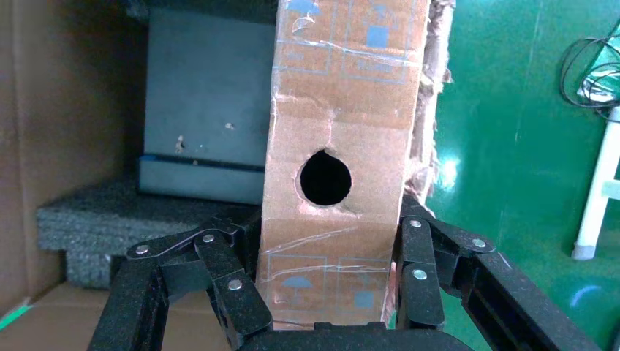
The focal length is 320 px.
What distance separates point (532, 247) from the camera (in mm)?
403

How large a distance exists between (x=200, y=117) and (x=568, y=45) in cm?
39.7

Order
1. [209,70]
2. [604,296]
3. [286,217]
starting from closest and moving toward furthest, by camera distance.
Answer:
[286,217]
[209,70]
[604,296]

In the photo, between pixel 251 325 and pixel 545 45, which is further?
pixel 545 45

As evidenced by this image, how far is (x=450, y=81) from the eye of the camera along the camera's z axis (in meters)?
0.334

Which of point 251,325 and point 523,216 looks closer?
point 251,325

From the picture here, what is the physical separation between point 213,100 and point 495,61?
29.8 centimetres

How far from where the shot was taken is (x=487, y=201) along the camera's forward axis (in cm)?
37.9

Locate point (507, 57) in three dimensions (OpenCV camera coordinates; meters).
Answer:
(0.208, -0.130, 0.337)

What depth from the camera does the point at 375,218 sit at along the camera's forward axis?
4.52 inches

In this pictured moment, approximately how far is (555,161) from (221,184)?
15.18 inches

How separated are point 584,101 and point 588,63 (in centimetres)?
4.0

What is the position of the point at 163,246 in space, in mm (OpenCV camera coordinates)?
(-50, 22, 106)

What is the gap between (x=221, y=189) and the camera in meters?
0.336

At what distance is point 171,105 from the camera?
31.6 centimetres

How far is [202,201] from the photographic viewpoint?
1.115ft

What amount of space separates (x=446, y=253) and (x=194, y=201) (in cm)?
28.4

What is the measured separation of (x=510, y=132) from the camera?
360 mm

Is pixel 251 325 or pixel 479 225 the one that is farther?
pixel 479 225

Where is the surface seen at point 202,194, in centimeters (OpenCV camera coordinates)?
(-11.6, 1.7, 33.6)

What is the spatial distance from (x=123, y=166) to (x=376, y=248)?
337 millimetres

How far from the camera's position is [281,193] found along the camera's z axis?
0.111m

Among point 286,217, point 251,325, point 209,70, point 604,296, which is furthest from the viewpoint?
point 604,296
